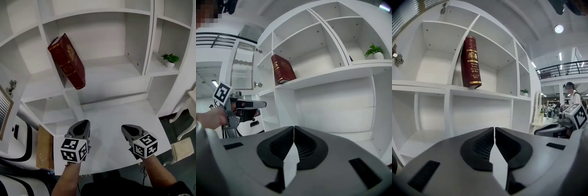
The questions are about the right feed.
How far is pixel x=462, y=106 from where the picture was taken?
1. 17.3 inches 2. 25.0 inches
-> 1
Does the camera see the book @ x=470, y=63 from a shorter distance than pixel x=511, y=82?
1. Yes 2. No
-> 1
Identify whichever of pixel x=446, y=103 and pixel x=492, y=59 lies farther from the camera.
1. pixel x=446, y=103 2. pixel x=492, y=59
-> 2
